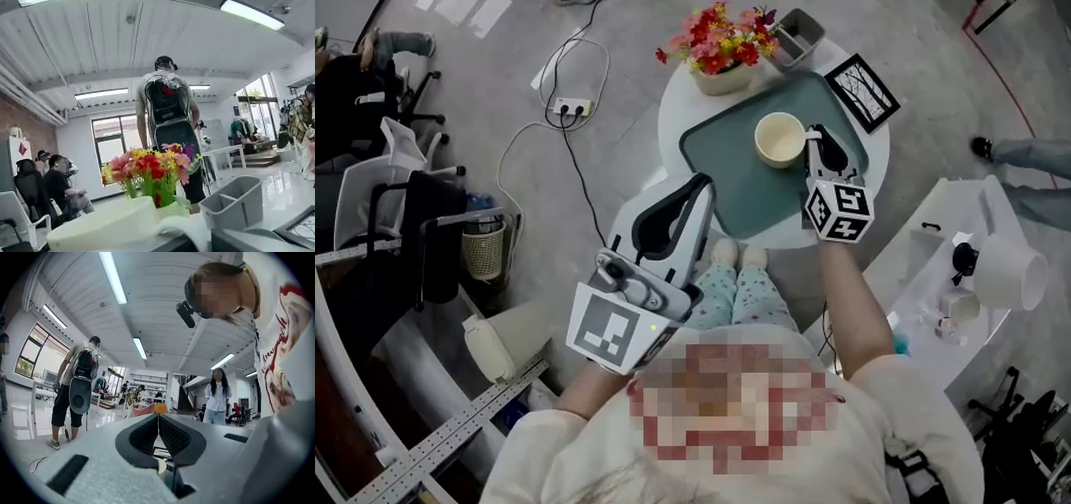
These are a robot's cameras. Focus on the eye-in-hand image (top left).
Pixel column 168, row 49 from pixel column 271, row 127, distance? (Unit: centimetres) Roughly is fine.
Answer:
487 centimetres
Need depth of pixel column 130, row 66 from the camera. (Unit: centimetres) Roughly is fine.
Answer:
340 centimetres
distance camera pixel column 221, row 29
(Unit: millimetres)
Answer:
2486 millimetres
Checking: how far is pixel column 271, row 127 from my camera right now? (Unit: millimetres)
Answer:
4888 millimetres
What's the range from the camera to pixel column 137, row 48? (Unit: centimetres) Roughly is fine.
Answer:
288 centimetres
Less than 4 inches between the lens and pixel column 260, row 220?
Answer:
no
